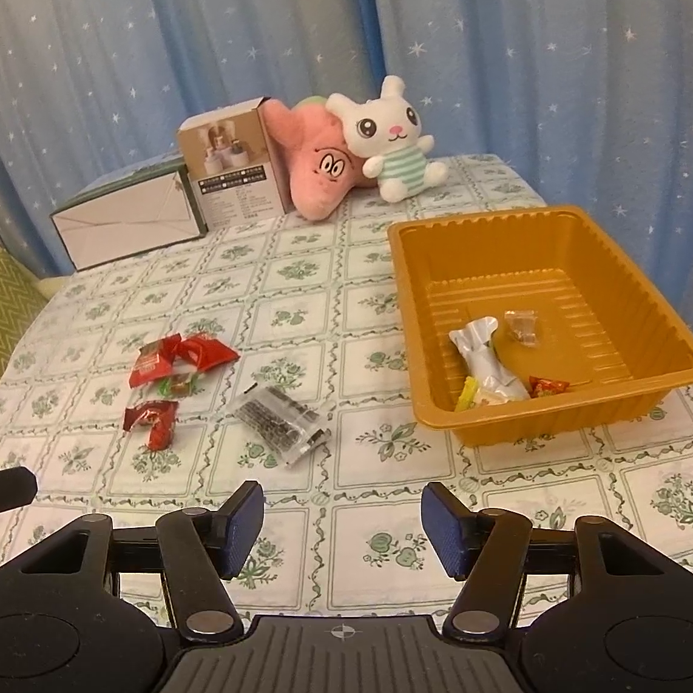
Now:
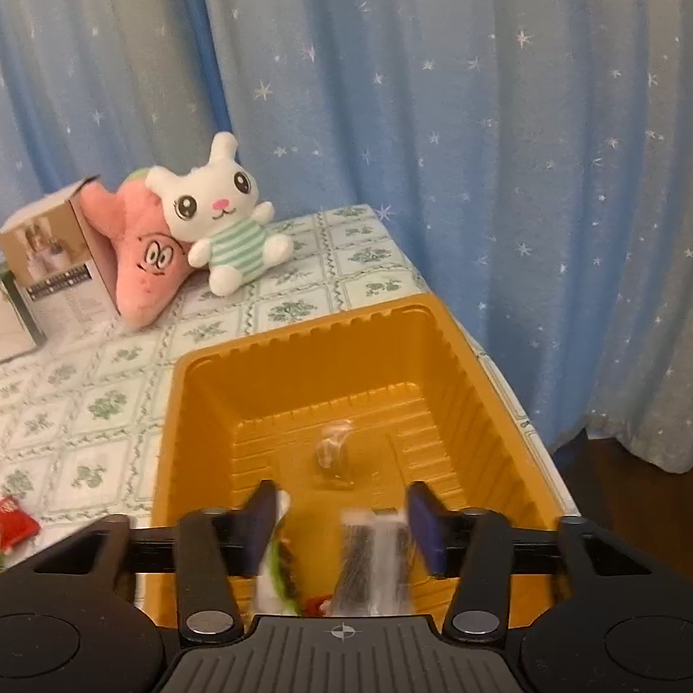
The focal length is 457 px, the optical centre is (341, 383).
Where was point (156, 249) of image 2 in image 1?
[330, 160]
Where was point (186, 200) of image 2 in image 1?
[367, 122]
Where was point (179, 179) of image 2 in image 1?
[358, 106]
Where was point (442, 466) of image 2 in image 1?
[588, 318]
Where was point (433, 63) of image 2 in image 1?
[555, 45]
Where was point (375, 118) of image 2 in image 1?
[505, 84]
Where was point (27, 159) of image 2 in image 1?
[174, 84]
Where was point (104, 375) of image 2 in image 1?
[286, 252]
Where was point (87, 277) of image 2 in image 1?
[262, 177]
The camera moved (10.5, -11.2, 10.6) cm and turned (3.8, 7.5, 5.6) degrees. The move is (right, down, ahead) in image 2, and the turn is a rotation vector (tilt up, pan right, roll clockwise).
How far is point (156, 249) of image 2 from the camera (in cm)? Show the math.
Match in image 1: (330, 160)
Lens distortion: too large to triangulate
Depth ≈ 52.3 cm
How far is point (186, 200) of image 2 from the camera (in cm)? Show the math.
Match in image 1: (367, 122)
Lens distortion: too large to triangulate
Depth ≈ 47.0 cm
